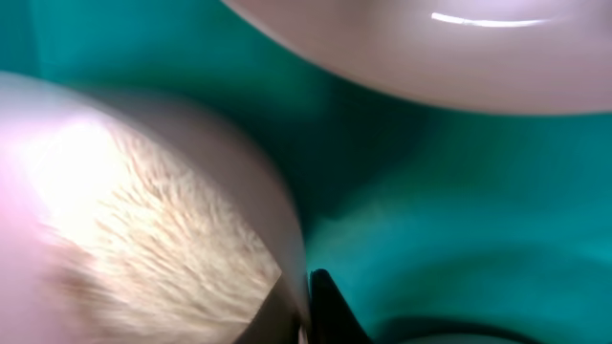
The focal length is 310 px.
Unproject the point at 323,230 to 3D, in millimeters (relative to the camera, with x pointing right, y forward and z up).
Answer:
(6, 118, -22)

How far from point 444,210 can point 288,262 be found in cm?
5.9

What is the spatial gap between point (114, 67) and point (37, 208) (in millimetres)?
64

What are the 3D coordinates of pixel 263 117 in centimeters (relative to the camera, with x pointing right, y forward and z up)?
(-1.4, 9.9, 1.8)

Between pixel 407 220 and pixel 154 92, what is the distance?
96 mm

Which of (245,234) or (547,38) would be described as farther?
(245,234)

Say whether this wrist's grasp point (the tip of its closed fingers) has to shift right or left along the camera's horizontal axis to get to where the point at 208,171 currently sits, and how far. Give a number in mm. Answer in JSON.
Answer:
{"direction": "left", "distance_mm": 35}

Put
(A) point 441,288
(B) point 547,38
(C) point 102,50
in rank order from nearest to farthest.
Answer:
(B) point 547,38
(C) point 102,50
(A) point 441,288

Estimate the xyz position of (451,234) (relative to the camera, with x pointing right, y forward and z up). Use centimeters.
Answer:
(5.0, 10.7, -2.1)

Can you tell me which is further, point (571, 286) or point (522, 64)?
point (571, 286)

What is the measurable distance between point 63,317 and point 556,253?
0.190 meters

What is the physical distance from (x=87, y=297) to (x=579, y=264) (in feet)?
0.603

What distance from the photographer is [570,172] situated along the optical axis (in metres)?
0.091

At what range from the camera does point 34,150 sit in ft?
0.362

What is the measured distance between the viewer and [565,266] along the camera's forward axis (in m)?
0.105

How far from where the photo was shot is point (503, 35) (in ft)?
0.249

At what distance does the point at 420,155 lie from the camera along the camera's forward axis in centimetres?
9.7

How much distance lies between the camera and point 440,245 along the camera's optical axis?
0.109 meters

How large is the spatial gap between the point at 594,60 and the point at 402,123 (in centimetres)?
4.7

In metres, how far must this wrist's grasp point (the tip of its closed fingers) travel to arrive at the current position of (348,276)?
0.035

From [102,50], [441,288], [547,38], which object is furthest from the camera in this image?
[441,288]

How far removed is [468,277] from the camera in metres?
0.112

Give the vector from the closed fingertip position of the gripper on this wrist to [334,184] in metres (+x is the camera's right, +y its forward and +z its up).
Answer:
(0.010, 0.013, 0.030)

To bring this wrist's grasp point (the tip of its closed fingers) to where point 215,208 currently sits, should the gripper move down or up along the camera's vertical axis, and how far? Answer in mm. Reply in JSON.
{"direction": "up", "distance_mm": 21}

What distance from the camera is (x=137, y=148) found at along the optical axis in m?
0.109

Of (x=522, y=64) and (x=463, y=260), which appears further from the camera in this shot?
(x=463, y=260)

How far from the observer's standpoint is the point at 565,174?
0.301 ft
